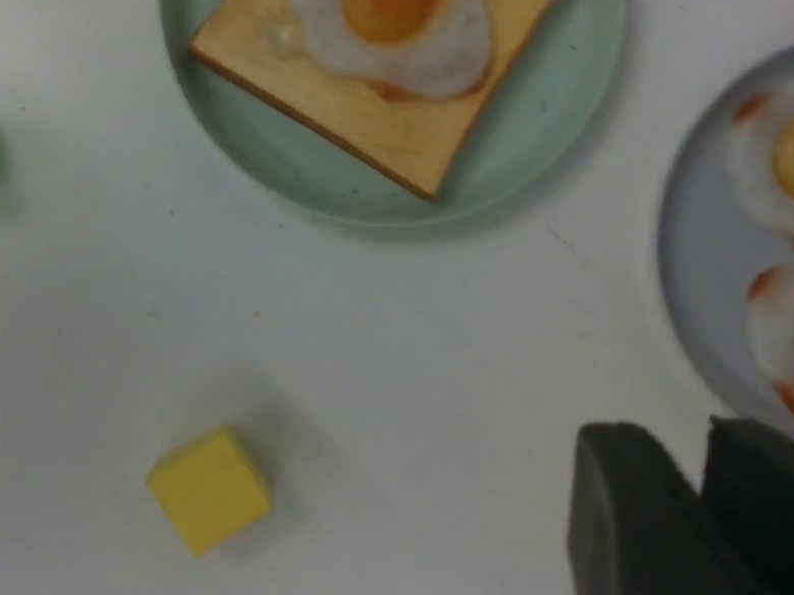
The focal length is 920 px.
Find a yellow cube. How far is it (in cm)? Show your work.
Position in the image: (206, 480)
Endpoints: (182, 446), (237, 532)
Span in pixels = sqrt((237 - 182)^2 + (532 - 446)^2) = 102 px
Physical span: about 4.0 cm
Distance from the camera = focal length * physical span / span in pixels = 920 * 4.0 / 102 = 36.1 cm
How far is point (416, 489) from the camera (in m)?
0.409
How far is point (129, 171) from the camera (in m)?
0.400
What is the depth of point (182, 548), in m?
0.400
